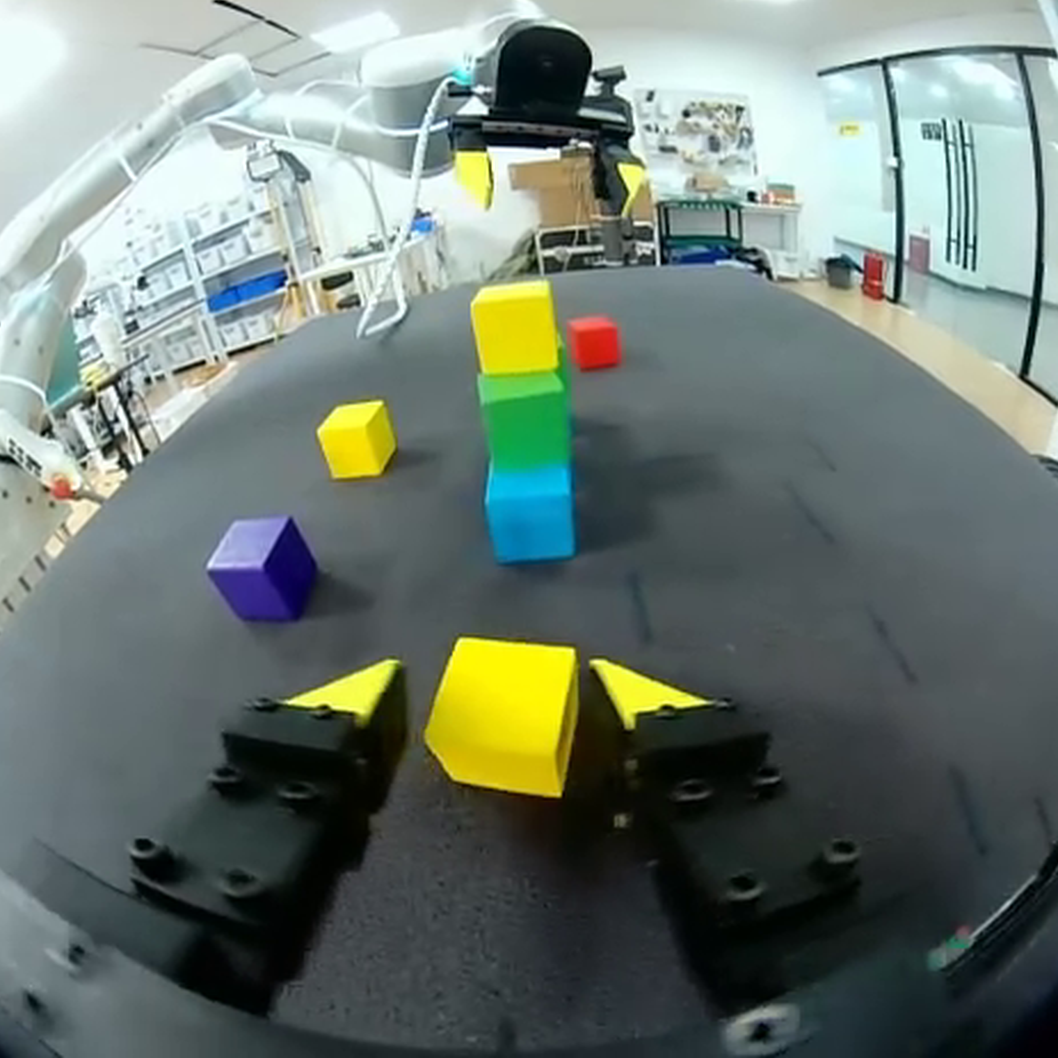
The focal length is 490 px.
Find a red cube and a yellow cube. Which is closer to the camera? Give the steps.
Red cube: at (592, 337), depth ≈ 32.1 cm
Yellow cube: at (357, 442), depth ≈ 24.1 cm
Compare the depths: 24.1 < 32.1
Closer to the camera: yellow cube
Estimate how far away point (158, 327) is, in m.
2.417
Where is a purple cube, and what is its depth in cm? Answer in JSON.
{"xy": [261, 565], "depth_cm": 15.4}
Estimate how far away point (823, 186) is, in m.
3.282
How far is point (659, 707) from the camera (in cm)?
7.7
